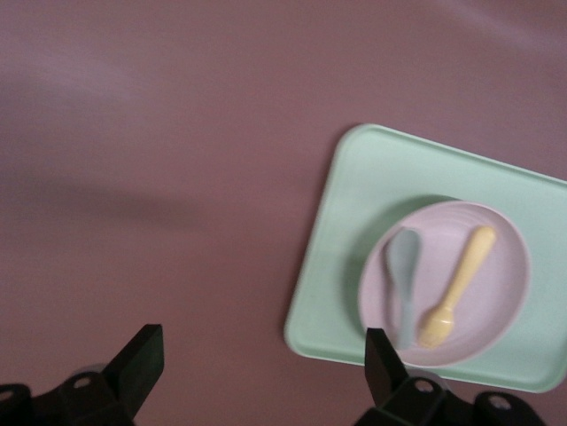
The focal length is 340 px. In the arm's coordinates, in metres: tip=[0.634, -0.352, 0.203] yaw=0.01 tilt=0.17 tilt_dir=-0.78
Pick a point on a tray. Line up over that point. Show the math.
Tray: pixel (354, 231)
Spot straight below the gripper: (253, 237)
Error right in the picture ≈ 0.108 m
Error up in the picture ≈ 0.001 m
Picture right, in the arm's axes = (cos(yaw), sin(yaw)) = (cos(0.01), sin(0.01)) = (1.000, 0.010)
Picture up, in the arm's axes = (-sin(yaw), cos(yaw)) = (-0.010, 1.000)
Move = error right × picture right + error up × picture up = 0.108 × (1.000, 0.010) + 0.001 × (-0.010, 1.000) = (0.108, 0.002) m
Goal = tip + move = (0.634, -0.352) + (0.108, 0.002) = (0.742, -0.350) m
Length of the move = √(0.108² + 0.002²) = 0.108 m
Lined up before moving (within 0.02 m)? 0.108 ≥ 0.02, so no
